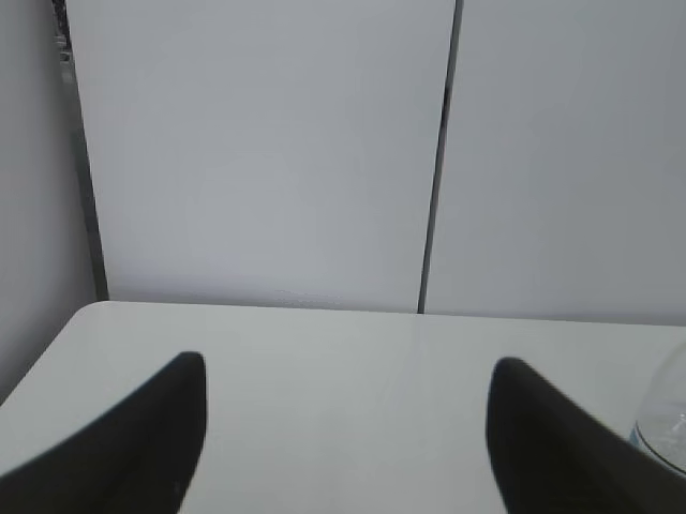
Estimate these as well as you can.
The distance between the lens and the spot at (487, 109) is 549 mm.
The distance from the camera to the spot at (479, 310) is 654 mm.
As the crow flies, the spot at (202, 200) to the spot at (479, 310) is 357 mm.
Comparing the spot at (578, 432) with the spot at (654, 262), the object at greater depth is the spot at (654, 262).
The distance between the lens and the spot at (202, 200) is 588 mm.
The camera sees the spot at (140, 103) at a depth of 542 mm.
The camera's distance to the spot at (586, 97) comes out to 546 mm.
